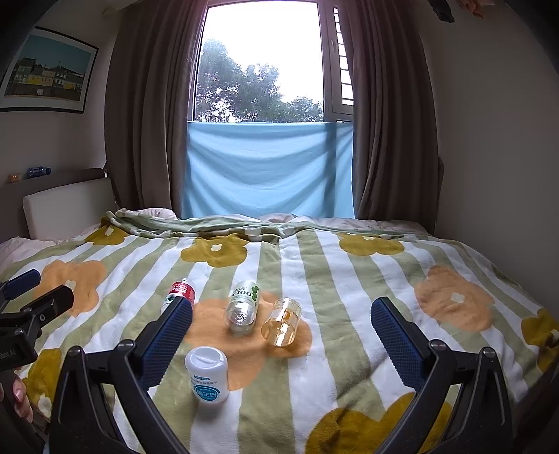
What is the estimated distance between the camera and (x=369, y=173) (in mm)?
1079

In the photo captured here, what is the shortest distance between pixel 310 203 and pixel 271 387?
3.860 ft

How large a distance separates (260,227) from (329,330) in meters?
0.527

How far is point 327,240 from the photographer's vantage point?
759 millimetres

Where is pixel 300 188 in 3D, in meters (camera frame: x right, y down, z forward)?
(0.128, -0.310, 1.307)

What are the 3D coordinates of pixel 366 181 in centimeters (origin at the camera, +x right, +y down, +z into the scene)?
(49.1, -32.8, 112.4)

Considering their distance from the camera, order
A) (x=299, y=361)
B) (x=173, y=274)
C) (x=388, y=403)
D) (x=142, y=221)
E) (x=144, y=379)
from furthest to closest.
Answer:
(x=142, y=221)
(x=173, y=274)
(x=299, y=361)
(x=388, y=403)
(x=144, y=379)

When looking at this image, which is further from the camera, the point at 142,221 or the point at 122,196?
the point at 122,196

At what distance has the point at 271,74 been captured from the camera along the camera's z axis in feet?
3.560

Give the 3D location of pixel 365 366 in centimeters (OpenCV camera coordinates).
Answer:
(14.4, 21.5, 29.5)

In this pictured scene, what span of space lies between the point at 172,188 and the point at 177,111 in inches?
18.12

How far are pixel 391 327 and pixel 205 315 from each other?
0.430 metres

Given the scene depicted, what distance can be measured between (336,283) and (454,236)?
0.930 m

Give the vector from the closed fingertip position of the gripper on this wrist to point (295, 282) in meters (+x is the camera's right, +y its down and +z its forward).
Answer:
(0.040, 0.082, 0.445)

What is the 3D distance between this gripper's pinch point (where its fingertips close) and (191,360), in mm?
210

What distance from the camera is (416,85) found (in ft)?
2.816

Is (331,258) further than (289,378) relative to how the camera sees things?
Yes

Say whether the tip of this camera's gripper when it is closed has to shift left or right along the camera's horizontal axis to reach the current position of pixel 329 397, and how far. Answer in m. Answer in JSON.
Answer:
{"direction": "right", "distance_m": 0.071}

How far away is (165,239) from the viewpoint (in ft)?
2.618

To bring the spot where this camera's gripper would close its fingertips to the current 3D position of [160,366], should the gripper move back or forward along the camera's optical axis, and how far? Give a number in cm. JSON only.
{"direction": "back", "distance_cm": 5.8}

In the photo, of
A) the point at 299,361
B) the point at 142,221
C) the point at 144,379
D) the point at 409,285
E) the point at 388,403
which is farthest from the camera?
the point at 142,221

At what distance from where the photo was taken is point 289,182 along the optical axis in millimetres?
1293

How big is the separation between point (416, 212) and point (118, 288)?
1.508m

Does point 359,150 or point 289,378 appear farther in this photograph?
point 359,150

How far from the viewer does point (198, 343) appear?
35.1 cm

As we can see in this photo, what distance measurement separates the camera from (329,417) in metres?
0.210

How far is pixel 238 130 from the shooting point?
1.181m
